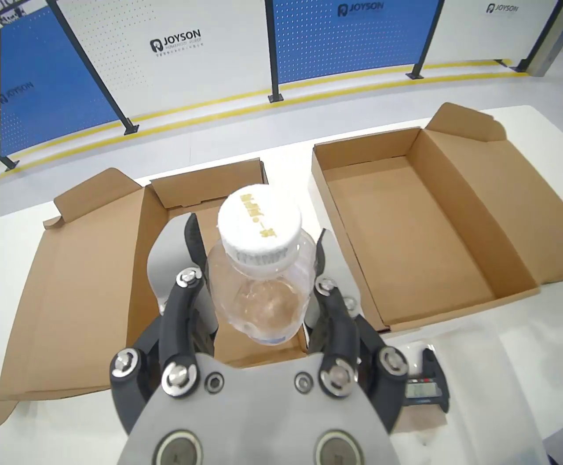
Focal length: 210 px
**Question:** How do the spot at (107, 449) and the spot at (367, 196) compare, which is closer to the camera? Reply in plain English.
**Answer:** Going with the spot at (107, 449).

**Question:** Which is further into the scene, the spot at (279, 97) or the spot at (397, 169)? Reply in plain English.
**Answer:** I'd go with the spot at (279, 97).

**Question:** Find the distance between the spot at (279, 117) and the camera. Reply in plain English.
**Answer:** Roughly 1.87 meters.

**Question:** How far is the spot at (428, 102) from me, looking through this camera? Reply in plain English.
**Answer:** The depth is 1.84 meters.

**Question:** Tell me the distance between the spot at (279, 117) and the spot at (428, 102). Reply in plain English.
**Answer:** It comes to 1.39 meters.

